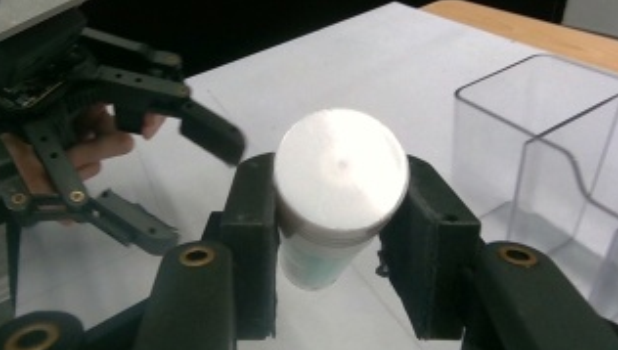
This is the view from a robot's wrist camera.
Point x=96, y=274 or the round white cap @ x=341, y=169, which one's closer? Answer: the round white cap @ x=341, y=169
